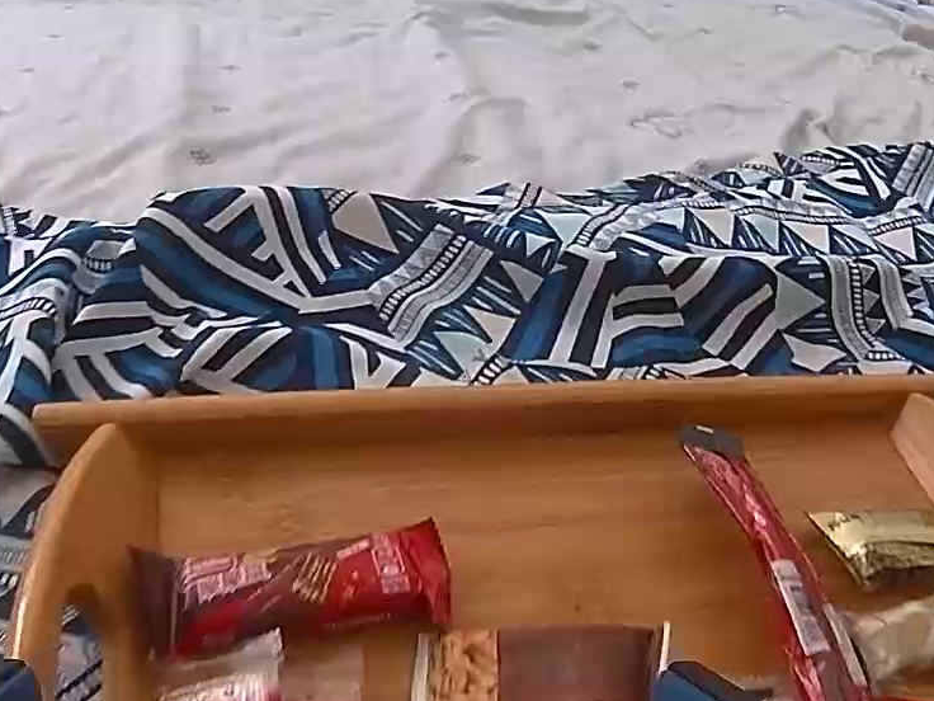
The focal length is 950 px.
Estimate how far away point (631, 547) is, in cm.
30.0
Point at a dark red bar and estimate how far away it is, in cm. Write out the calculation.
Location: (297, 586)
Edge pixels: (151, 609), (449, 572)
Size in the image = √((449 - 151)² + (609 - 572)²) = 300 px
Actual size ≈ 8.6 cm
Distance from the camera = focal length · actual size / size in the image = 950 · 8.6 / 300 = 27.2 cm
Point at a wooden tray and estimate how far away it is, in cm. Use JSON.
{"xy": [487, 414], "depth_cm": 32.6}
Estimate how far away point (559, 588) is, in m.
0.286
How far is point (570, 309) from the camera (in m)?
0.399
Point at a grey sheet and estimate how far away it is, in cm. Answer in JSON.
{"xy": [234, 59], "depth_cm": 63.6}
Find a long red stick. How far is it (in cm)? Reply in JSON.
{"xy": [779, 579], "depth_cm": 26.0}
